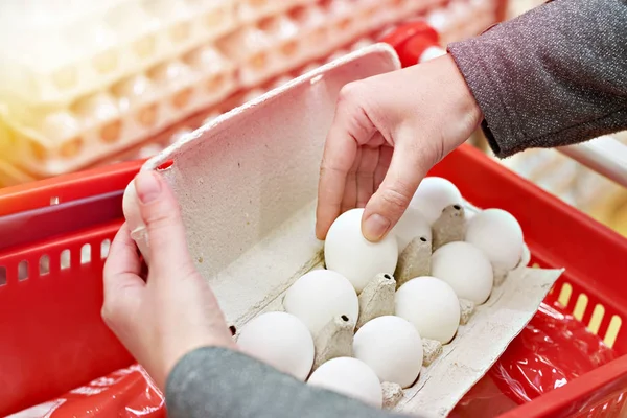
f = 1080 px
Q1. Taking 1000mm as the threshold, is pixel <108, 101> beyond it from the camera?
A) Yes
B) No
A1. B

Q2. What is the distance between the camera and the white egg at <357, 251>?
A) 333mm
B) 171mm
C) 1270mm
D) 650mm
A2. D

Q3. Of pixel <60, 283> and pixel <165, 68>, which has the smaller depth?
A) pixel <165, 68>
B) pixel <60, 283>
A3. B

Q4. Please report the distance between the lens and pixel <460, 105>.
A) 665mm
B) 1017mm
A4. A

